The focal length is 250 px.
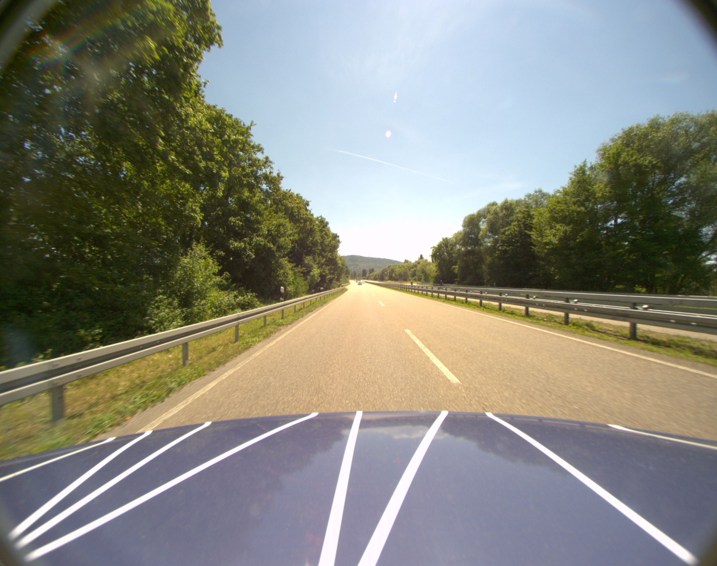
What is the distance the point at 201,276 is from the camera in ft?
28.0

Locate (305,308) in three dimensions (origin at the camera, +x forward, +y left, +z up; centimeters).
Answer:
(1573, 340, -141)

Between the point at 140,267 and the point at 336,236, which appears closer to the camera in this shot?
the point at 140,267

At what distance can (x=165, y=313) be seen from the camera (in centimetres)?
742

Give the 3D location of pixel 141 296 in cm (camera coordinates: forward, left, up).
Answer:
(649, 563, -28)

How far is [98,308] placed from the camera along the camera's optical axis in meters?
5.62

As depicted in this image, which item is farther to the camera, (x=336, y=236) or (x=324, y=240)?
(x=336, y=236)

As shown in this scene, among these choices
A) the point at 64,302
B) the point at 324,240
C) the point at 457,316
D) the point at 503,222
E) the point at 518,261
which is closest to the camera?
the point at 64,302

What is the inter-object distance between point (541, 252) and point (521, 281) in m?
7.25

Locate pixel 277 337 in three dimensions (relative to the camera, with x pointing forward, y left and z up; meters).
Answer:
(7.87, 2.57, -1.61)

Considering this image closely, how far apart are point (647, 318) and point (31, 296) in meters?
14.0

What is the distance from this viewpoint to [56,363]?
15.9 feet

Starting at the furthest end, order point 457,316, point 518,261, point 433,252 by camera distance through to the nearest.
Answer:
point 433,252, point 518,261, point 457,316

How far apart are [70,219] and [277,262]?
36.9 feet

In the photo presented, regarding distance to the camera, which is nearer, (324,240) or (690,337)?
(690,337)

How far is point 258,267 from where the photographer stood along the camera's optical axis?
14364 millimetres

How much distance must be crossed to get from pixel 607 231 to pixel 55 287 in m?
34.2

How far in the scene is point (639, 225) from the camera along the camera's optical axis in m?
22.4

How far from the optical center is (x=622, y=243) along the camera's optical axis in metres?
21.5

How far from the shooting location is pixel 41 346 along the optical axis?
4.44 m

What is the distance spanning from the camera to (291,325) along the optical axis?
9.85 meters

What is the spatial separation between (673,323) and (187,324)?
12.6 metres

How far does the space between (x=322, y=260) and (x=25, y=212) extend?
28579 mm
